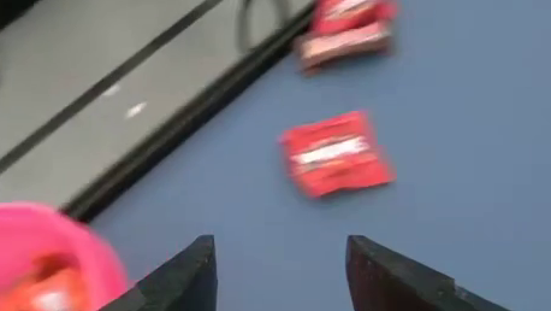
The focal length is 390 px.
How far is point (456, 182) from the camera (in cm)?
30.8
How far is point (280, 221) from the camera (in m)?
0.318
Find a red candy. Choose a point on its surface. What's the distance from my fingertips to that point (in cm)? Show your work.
Where the fingertips would meet: at (282, 260), depth ≈ 11.0 cm
Red candy: at (335, 158), depth ≈ 32.3 cm
Forward = object depth − fingertip depth = 32.3 − 11.0 = 21.3 cm
Right of the fingertips ≈ 6.4 cm
Down from the fingertips ≈ -4.7 cm
Straight-line distance = √(forward² + right² + down²) = √(21.3² + 6.4² + (-4.7)²) = 22.7 cm
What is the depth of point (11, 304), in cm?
23.9
